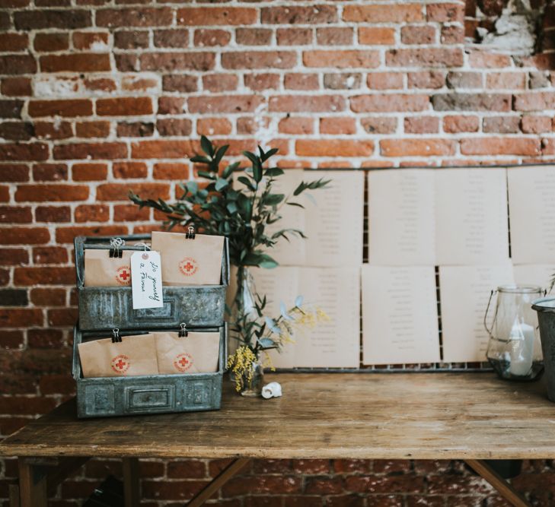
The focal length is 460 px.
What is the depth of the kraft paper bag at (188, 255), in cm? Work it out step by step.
Edge pixels: (151, 248), (224, 248)
Real size: about 21.7 cm
Apparent size = 224 - 151 = 73 px
Depth = focal length * real size / apparent size = 460 * 21.7 / 73 = 136.7 cm
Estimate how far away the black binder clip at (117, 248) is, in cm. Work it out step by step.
Edge pixels: (117, 237), (117, 258)
Real size: about 5.9 cm
Apparent size = 258 - 237 = 21 px
Depth = focal length * real size / apparent size = 460 * 5.9 / 21 = 129.2 cm
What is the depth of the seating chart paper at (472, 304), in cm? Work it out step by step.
Edge pixels: (476, 265), (476, 361)
Real size: about 37.6 cm
Apparent size = 361 - 265 = 96 px
Depth = focal length * real size / apparent size = 460 * 37.6 / 96 = 180.2 cm
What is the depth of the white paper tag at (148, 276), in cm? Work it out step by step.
Edge pixels: (145, 250), (148, 309)
Real size: about 17.0 cm
Apparent size = sqrt((148 - 145)^2 + (309 - 250)^2) = 59 px
Depth = focal length * real size / apparent size = 460 * 17.0 / 59 = 132.5 cm
